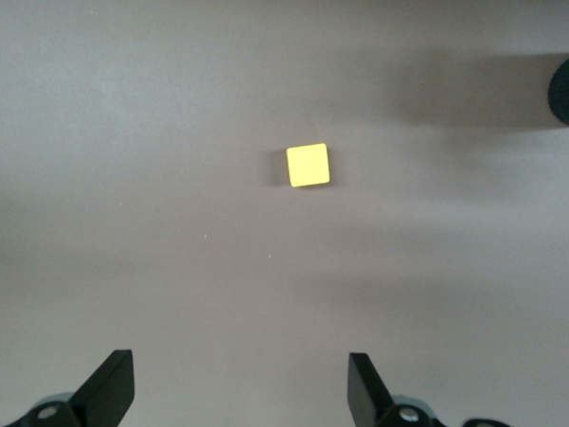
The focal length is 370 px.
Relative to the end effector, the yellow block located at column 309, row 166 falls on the right.
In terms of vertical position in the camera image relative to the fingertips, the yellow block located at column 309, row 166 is further up.
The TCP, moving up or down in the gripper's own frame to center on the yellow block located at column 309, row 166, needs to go 0.104 metres up.
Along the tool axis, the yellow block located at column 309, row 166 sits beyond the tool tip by 0.320 metres.
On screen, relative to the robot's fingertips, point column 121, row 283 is higher.
